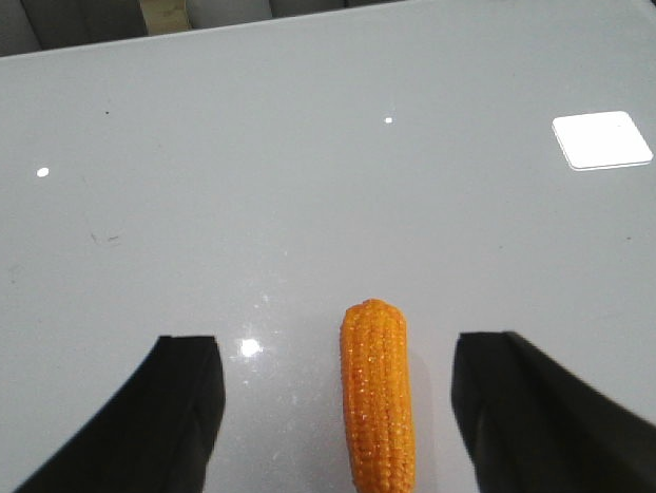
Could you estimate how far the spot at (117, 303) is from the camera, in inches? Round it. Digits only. 17
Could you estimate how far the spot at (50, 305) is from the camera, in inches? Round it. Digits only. 18
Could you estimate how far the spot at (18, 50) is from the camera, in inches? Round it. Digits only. 41
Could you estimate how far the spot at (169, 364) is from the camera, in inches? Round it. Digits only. 4
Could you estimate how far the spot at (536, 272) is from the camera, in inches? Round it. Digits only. 16
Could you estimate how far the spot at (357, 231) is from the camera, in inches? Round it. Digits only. 18
